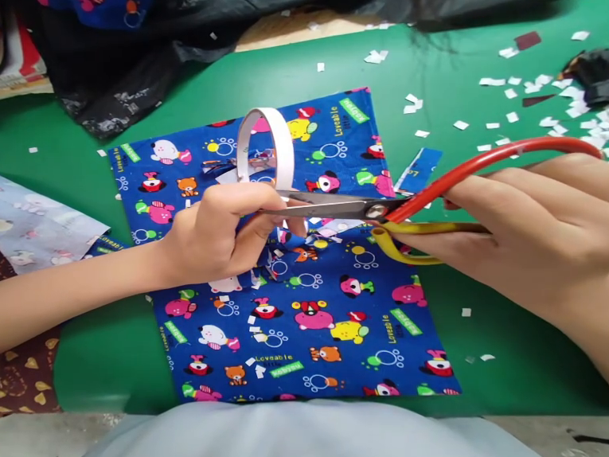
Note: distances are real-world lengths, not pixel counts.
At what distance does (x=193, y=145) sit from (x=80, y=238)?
14.5 centimetres

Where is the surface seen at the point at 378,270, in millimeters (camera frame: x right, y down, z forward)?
(51, 42, 224)

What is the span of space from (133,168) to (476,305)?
310mm

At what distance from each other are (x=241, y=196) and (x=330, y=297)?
155 millimetres

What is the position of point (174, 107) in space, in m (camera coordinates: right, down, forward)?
(-0.105, -0.135, 0.185)

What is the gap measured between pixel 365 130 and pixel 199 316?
0.758ft

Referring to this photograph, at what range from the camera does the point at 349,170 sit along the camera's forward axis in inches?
8.18

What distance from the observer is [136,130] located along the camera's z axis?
18.1cm

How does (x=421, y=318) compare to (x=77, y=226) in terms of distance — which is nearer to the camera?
(x=77, y=226)

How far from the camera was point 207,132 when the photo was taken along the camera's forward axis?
7.33 inches

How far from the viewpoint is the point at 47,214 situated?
0.505 ft

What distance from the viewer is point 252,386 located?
0.21m

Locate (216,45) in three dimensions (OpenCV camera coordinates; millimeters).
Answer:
(-67, -196, 185)

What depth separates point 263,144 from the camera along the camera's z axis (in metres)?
0.20

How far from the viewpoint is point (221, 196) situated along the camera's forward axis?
0.10 m

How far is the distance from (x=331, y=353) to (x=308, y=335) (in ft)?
0.08

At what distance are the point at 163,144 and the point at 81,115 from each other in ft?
0.30

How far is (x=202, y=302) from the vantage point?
203 mm

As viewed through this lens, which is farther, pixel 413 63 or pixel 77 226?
pixel 413 63

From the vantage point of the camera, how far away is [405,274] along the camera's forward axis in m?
0.23
